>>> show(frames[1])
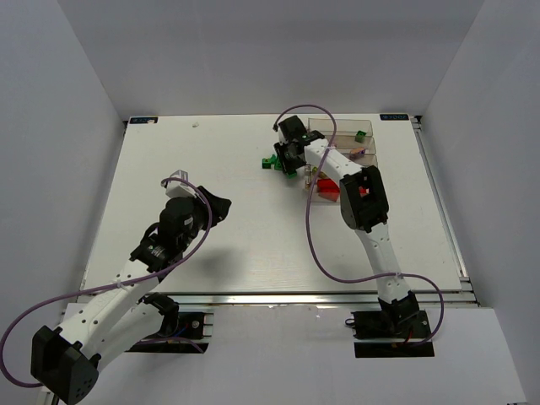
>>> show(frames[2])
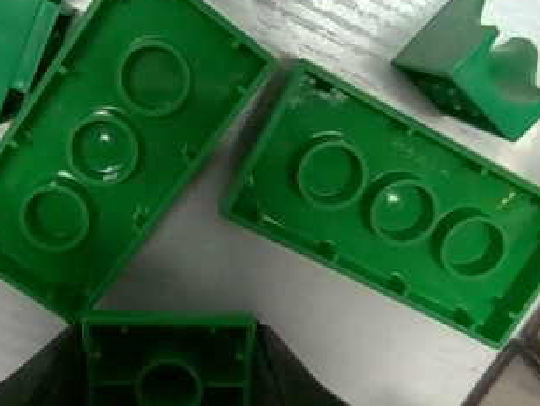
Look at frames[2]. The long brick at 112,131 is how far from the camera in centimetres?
12.5

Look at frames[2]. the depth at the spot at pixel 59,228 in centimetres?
12.9

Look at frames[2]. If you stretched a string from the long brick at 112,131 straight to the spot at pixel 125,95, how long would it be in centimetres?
0.8

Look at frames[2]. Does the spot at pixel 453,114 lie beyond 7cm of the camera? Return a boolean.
true

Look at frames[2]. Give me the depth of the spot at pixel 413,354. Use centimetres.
15.4

